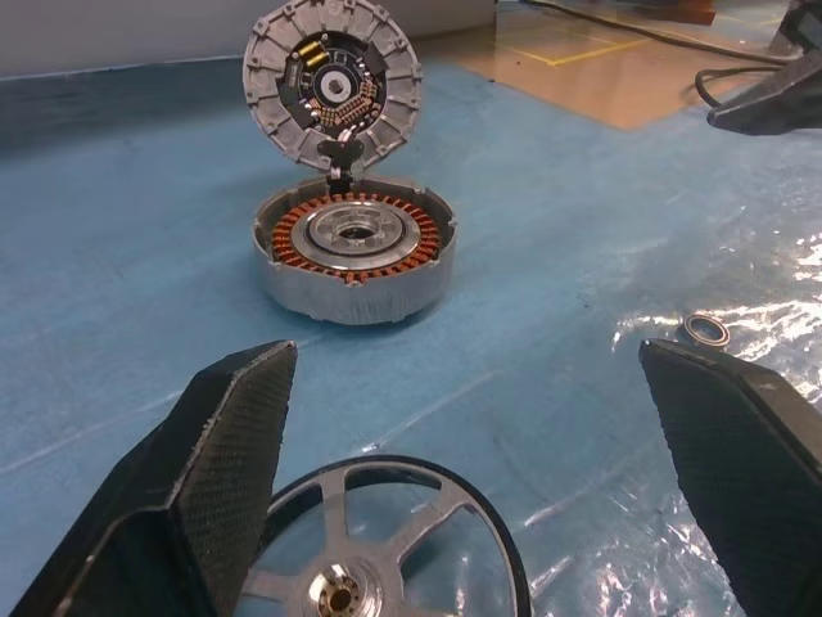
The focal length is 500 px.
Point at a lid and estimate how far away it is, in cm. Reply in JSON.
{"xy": [332, 71], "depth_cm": 26.2}
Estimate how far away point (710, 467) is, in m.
0.079
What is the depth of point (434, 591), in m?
0.141
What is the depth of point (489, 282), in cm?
25.3
